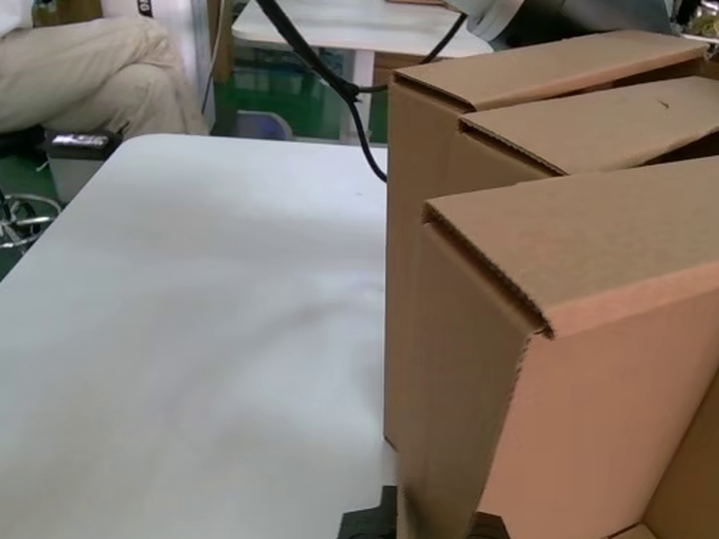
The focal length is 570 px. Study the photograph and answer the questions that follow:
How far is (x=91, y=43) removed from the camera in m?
1.385

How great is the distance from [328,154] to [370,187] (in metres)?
0.092

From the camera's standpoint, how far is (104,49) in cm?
140.2

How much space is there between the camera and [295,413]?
360 mm

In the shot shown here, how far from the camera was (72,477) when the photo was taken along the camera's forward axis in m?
0.312

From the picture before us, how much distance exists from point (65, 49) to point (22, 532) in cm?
134.7

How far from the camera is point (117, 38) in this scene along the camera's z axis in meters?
1.421

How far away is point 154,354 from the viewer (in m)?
0.396

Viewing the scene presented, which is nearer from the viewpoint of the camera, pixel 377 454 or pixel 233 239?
pixel 377 454

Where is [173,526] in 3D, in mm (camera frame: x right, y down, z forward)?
(-98, 135, 293)

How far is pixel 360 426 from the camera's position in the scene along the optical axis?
1.165 feet

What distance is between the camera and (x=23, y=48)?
130.8 centimetres

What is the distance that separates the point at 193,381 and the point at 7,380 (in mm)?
116

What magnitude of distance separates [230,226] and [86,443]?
0.836ft

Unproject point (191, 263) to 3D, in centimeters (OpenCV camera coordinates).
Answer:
(-14.2, -0.4, 48.7)

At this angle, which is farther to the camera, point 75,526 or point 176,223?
point 176,223
